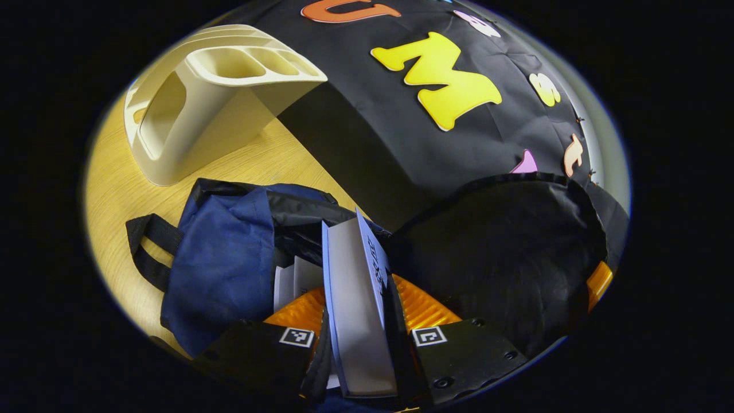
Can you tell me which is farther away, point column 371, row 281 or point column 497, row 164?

Point column 497, row 164 is the farther one.

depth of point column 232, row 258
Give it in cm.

It's about 11.6 cm away.

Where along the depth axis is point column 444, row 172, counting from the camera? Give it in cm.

About 46.5 cm.

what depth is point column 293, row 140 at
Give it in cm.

41.6 cm.

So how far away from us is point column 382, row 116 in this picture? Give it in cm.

Close to 41.1 cm.

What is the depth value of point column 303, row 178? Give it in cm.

Roughly 37.6 cm from the viewpoint.

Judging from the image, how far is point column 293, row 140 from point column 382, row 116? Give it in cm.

About 24.1 cm, straight-line.

